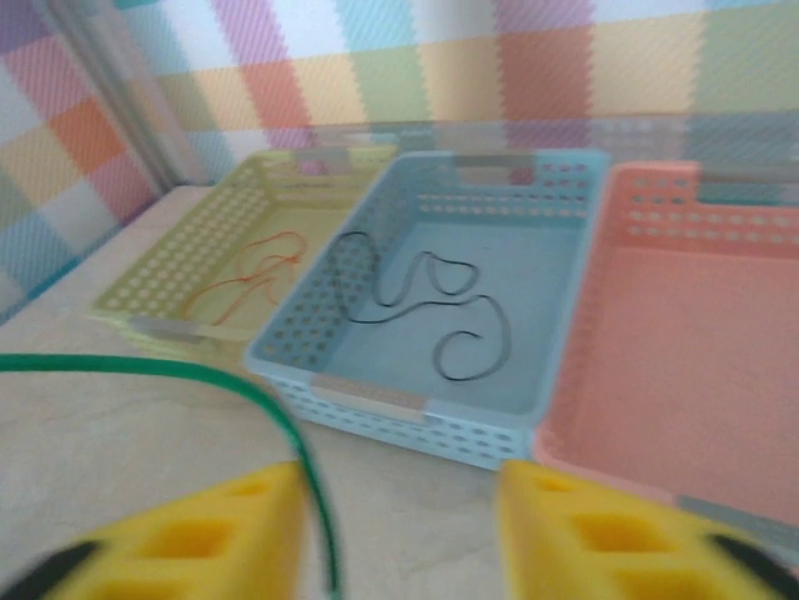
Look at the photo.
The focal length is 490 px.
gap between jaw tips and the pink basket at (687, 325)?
About 357 mm.
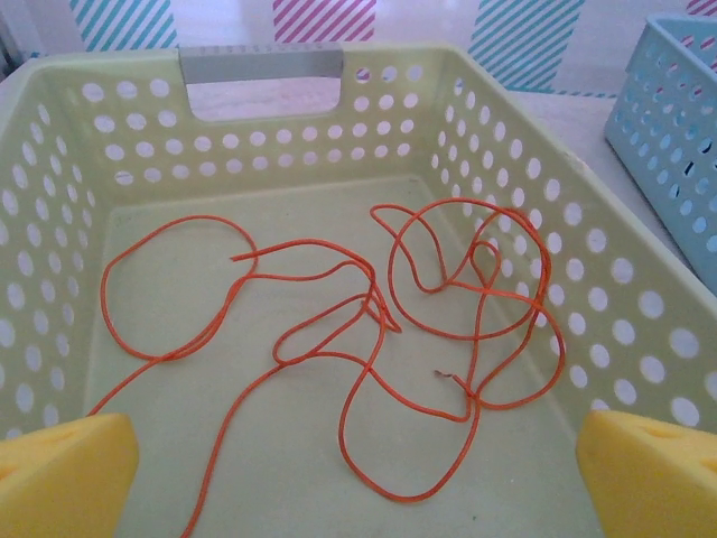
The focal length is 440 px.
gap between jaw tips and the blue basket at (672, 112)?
About 288 mm.
